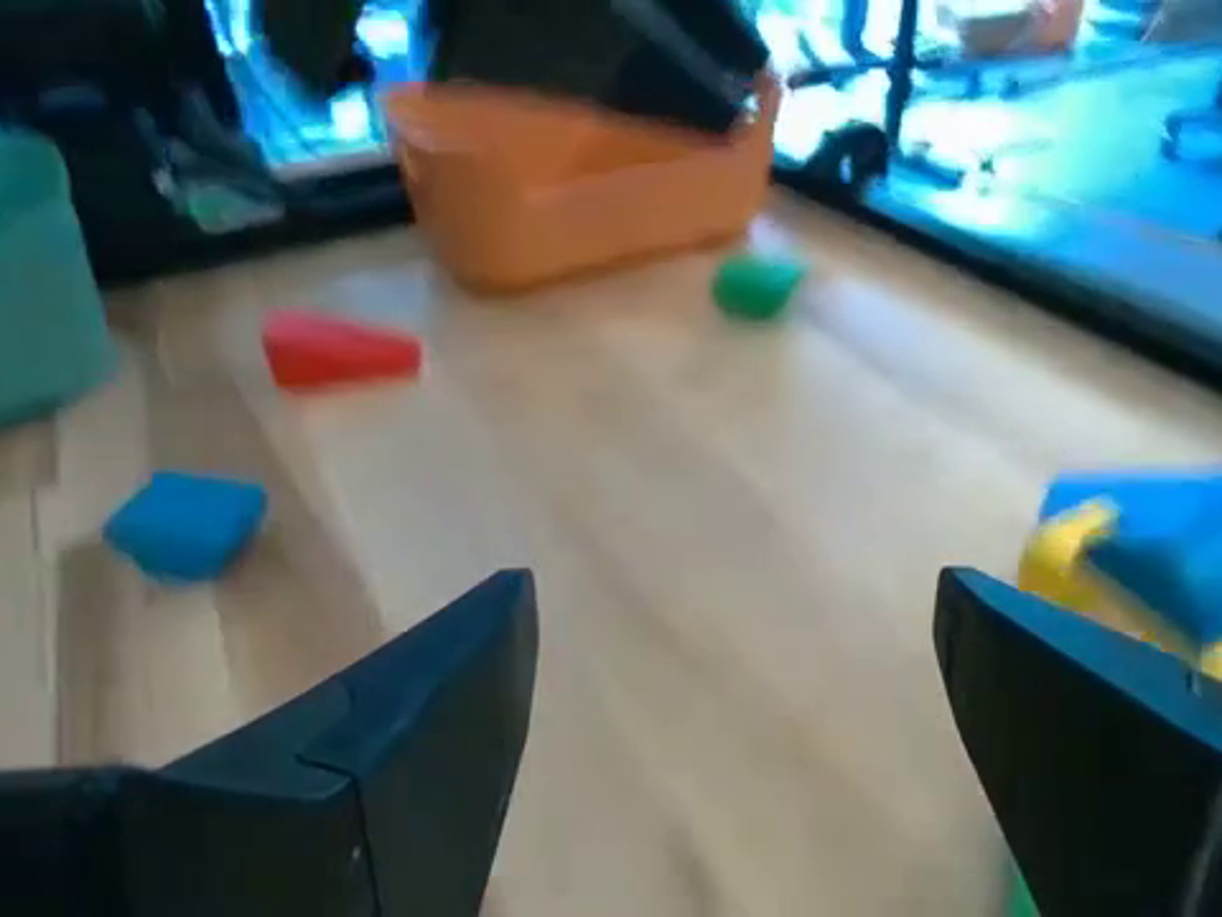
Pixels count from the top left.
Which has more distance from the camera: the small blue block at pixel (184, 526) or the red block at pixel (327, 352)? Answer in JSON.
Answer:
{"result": "red block"}
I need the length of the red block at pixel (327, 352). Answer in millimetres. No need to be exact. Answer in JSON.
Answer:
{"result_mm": 63}
